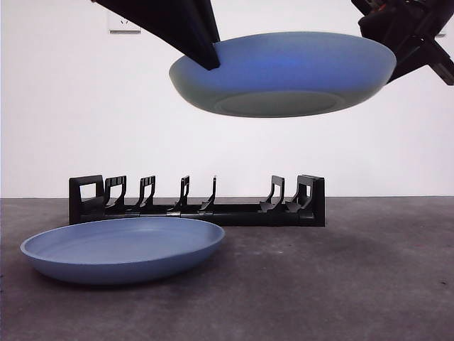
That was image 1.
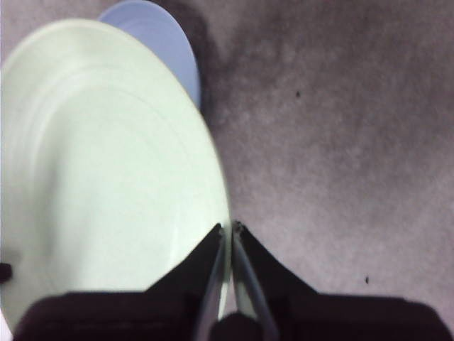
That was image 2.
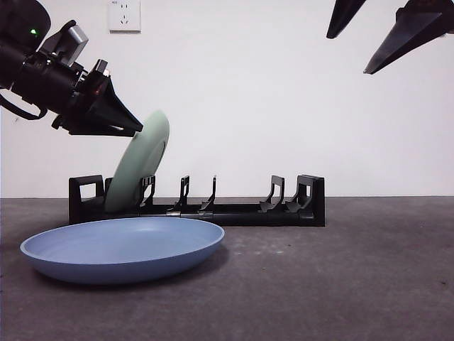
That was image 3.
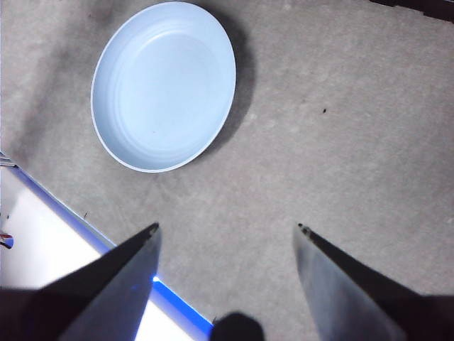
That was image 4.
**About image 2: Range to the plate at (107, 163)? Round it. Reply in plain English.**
Looks like 0.17m.

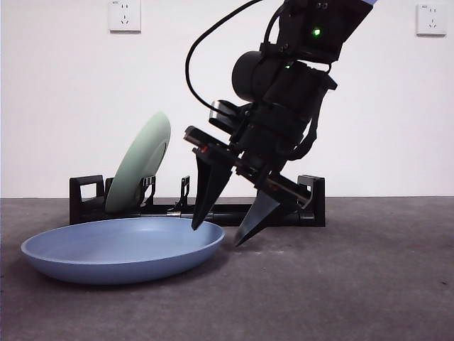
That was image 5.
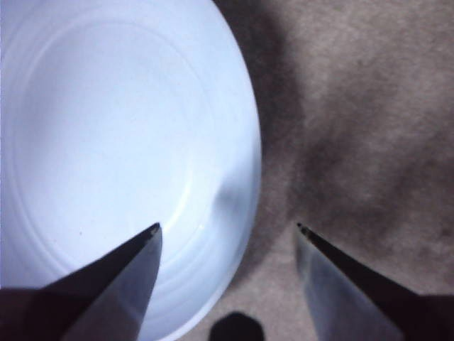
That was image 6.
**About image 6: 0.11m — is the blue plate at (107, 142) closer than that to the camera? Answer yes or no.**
no

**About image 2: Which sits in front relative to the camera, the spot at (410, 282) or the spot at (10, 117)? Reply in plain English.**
The spot at (10, 117) is the nearer one.

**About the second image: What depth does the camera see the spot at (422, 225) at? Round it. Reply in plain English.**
Its depth is about 0.25m.

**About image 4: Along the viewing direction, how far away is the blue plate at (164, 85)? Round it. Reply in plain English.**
Around 0.39m.

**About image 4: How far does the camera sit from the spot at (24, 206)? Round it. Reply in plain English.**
About 0.48m from the camera.

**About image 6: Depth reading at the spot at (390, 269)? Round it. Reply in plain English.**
Roughly 0.13m.

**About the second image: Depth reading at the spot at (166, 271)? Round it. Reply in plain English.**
Approximately 0.17m.

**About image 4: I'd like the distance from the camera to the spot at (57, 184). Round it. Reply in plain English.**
Somewhere near 0.45m.

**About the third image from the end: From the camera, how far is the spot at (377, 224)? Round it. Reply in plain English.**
It's about 0.29m away.

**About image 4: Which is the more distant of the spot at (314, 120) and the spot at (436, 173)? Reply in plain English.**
The spot at (314, 120) is more distant.

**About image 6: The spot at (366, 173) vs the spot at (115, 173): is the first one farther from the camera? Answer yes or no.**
no

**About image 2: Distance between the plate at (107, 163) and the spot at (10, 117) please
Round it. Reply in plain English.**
Roughly 0.06m in a straight line.

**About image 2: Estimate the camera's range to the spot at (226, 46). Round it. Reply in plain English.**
0.32m, roughly.

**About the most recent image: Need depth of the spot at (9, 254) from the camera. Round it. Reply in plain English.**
Estimated at 0.20m.

